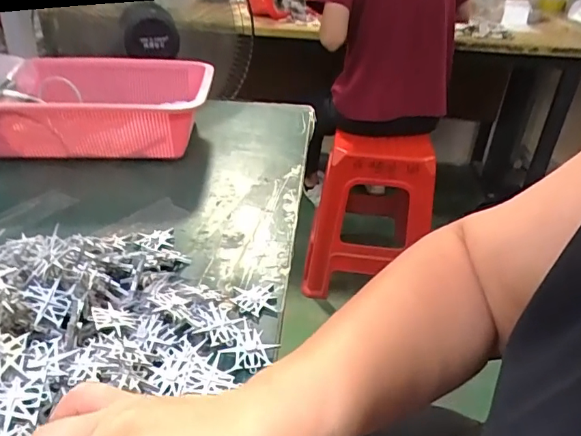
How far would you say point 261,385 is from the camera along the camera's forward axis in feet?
0.750

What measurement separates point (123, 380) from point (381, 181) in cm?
114.0

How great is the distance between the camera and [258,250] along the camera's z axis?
1.446 feet

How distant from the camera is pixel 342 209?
4.722ft

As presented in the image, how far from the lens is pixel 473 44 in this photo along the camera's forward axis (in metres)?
1.580

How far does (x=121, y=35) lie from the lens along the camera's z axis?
30.27 inches

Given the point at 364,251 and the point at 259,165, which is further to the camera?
the point at 364,251

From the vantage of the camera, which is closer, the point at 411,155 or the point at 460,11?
the point at 411,155

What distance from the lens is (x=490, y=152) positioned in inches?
99.14

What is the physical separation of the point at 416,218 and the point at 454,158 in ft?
3.665

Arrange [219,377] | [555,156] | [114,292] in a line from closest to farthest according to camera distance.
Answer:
[219,377], [114,292], [555,156]

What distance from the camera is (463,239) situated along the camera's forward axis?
32.5 cm

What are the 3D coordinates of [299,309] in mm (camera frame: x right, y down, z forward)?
(26, 273, 1420)

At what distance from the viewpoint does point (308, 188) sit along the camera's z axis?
6.233 feet

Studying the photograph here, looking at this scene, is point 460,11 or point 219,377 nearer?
point 219,377

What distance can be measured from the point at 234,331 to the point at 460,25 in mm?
1712

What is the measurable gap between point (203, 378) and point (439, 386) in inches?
5.64

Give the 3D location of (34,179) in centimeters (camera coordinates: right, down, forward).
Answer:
(-29.3, -4.4, 53.9)

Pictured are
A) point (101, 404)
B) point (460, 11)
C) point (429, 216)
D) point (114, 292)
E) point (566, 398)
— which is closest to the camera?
point (566, 398)

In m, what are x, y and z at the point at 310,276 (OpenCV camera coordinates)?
(0.064, 0.182, 1.491)

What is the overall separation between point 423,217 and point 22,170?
47.67 inches

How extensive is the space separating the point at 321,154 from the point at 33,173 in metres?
1.797

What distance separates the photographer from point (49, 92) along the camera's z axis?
60.7 cm
